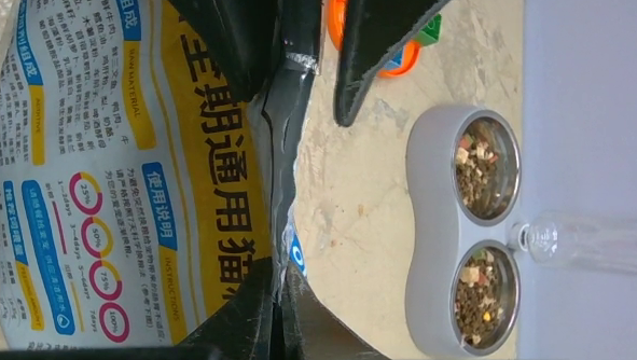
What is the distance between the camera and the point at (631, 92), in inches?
approximately 24.6 in

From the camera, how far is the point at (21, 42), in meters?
approximately 0.185 m

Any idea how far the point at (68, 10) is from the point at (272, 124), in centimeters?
approximately 11.3 cm

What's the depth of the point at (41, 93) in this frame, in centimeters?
approximately 18.4 cm

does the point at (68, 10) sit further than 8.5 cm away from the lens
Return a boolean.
true

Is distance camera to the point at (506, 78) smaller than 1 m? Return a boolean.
true

